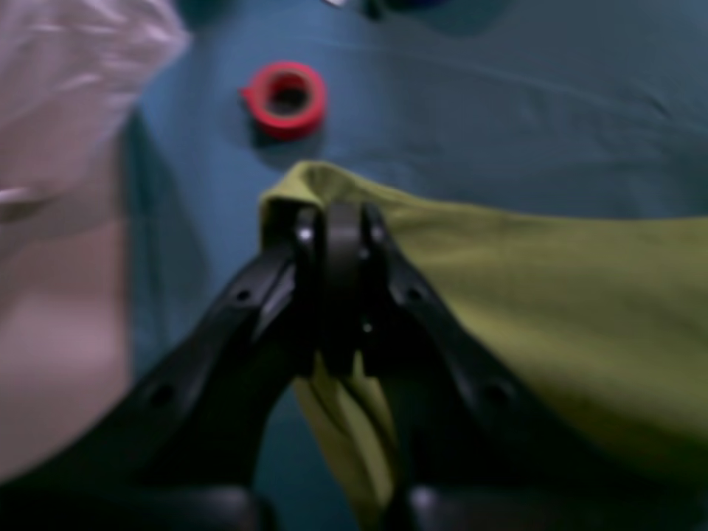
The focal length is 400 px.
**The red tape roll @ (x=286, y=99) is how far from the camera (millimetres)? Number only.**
260

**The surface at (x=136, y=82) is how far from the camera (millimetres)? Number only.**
191

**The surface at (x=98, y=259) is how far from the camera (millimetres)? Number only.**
232

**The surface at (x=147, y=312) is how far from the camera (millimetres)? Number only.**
223

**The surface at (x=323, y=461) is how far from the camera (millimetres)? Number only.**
203

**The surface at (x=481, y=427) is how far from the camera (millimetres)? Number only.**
58

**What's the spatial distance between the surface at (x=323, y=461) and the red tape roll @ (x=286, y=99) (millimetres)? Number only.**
217

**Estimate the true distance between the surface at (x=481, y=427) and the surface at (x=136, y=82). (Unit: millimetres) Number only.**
214

